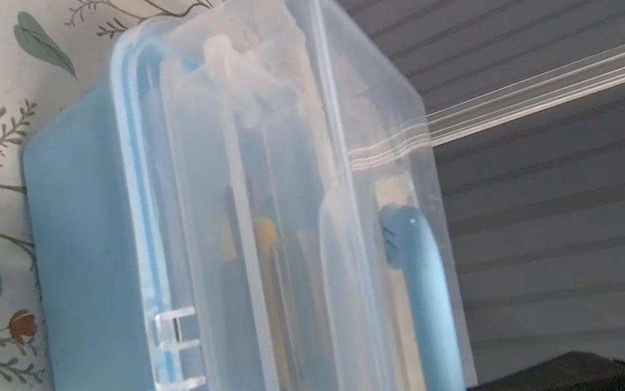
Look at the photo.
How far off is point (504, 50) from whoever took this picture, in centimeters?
Around 72.6 centimeters.
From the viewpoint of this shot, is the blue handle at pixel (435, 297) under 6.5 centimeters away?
Nope.
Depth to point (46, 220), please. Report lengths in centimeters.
Looks like 15.4 centimeters.
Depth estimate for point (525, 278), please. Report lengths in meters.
0.748 meters from the camera.
